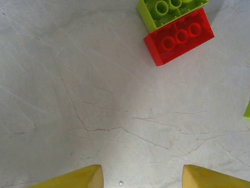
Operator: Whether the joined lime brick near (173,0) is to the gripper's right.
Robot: yes
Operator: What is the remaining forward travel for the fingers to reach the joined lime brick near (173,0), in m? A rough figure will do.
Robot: approximately 0.14 meters
